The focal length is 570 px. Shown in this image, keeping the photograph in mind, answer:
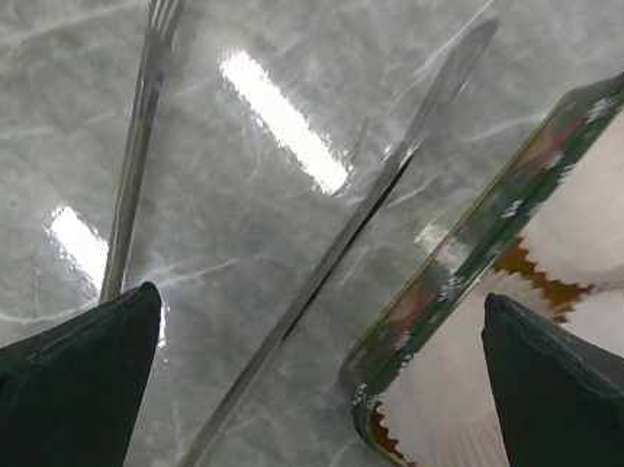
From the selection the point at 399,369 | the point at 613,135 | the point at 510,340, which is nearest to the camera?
the point at 510,340

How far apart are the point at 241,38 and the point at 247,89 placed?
20 millimetres

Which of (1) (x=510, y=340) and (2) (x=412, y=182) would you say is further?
(2) (x=412, y=182)

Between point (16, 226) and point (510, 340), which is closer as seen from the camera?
point (510, 340)

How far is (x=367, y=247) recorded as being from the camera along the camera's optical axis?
23.3 cm

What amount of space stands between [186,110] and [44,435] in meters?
0.153

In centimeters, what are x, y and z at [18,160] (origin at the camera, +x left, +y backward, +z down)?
(11.1, -22.1, -2.8)

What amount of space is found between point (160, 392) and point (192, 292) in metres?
0.042

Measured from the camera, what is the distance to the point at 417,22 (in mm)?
231

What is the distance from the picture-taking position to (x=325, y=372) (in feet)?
0.769

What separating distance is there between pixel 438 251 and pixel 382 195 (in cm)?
3.3

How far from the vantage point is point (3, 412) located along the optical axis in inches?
3.31

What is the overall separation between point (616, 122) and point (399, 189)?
0.295 feet

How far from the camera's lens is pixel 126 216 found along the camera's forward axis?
225 millimetres

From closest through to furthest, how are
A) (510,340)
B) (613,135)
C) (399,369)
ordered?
(510,340) < (399,369) < (613,135)

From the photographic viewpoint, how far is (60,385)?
100 millimetres

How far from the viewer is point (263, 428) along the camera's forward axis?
0.765ft

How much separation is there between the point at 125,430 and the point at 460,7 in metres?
0.201

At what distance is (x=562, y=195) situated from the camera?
224 millimetres

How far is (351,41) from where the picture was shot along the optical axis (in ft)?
0.751

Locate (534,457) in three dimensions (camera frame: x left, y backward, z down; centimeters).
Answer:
(-4.3, -10.7, 4.3)

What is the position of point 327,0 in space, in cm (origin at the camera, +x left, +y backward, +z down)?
(-0.6, -22.8, -9.3)

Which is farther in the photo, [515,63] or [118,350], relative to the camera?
[515,63]
